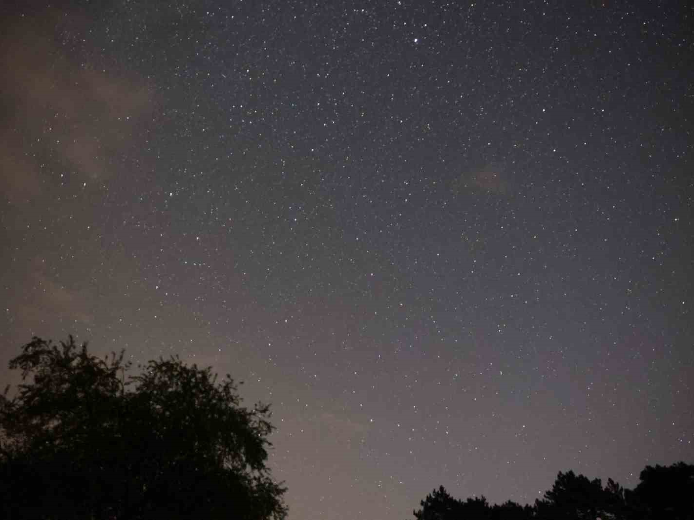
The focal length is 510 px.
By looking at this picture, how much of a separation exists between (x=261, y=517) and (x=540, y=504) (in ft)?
120

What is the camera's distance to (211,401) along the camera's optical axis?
23571 millimetres

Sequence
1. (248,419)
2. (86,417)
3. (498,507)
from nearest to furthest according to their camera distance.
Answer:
1. (86,417)
2. (248,419)
3. (498,507)

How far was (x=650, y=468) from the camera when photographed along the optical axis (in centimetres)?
3807

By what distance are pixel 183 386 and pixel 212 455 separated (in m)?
3.47

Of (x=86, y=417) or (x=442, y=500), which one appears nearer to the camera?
(x=86, y=417)

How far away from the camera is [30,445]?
2057 cm

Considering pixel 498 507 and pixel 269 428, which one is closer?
pixel 269 428

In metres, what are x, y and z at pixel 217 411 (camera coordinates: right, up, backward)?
(-5.93, -6.98, -23.31)

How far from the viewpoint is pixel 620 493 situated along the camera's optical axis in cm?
4222

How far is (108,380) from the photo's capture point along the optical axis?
22.6 meters

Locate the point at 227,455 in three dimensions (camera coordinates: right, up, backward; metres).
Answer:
(-5.46, -8.95, -23.20)

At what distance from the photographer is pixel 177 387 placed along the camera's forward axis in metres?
23.7

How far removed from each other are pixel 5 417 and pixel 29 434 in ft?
5.11

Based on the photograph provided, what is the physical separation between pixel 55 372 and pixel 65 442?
139 inches

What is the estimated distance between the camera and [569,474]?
48299 millimetres

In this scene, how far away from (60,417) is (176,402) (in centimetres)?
463

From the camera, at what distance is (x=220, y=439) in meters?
22.9

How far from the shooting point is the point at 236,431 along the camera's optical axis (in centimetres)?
2344

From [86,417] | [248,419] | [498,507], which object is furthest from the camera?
[498,507]

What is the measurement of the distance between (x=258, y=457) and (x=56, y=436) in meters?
8.63

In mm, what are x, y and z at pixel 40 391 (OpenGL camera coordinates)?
(-13194, -5687, -21878)

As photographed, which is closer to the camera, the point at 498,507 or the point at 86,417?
the point at 86,417
